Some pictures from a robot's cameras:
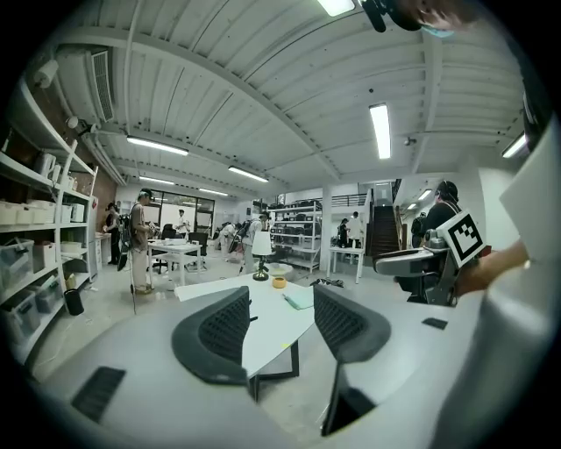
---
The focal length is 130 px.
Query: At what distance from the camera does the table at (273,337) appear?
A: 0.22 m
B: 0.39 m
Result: B
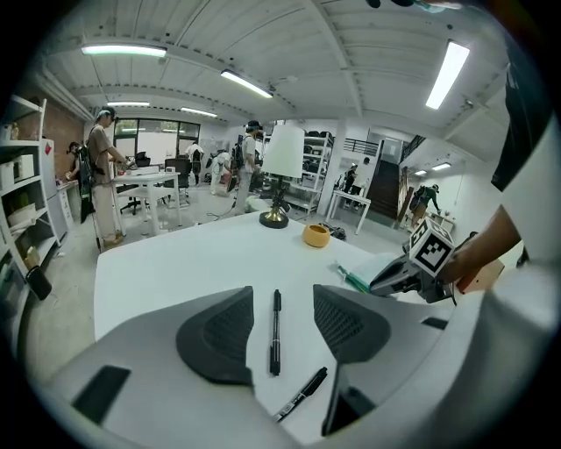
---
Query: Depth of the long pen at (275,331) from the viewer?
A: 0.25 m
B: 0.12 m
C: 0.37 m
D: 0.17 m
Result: D
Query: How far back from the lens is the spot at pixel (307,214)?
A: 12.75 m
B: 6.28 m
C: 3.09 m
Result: C
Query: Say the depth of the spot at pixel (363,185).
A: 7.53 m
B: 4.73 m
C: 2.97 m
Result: C
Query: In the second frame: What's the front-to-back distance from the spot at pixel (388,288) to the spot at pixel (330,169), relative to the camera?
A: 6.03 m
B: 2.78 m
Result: B
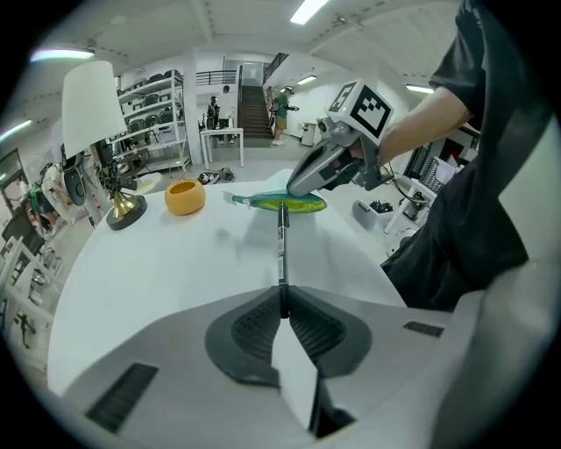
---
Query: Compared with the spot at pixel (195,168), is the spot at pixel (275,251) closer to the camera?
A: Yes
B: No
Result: A
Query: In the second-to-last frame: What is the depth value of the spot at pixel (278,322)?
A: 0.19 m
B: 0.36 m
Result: A
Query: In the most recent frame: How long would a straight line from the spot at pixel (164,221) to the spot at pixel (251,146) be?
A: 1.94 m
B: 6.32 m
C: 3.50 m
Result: C
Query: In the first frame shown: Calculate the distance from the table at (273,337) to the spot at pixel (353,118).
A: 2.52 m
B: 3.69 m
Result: A
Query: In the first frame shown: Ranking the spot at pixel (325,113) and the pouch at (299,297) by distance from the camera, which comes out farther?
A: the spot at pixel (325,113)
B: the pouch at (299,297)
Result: A
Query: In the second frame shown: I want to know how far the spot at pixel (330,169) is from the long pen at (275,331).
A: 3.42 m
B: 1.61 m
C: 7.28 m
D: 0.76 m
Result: A
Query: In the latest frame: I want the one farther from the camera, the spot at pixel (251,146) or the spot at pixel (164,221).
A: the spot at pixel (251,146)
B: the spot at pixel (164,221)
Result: A
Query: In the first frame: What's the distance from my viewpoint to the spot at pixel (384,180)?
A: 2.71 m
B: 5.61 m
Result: A
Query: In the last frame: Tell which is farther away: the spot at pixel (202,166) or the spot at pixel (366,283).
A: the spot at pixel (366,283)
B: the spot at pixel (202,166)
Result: B
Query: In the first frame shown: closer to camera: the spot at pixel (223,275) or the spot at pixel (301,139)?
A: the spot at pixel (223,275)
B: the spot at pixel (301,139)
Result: B
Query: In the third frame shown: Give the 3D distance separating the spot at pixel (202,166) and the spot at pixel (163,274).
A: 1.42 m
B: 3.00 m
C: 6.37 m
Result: B
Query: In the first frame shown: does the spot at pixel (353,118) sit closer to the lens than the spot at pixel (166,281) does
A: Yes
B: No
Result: A
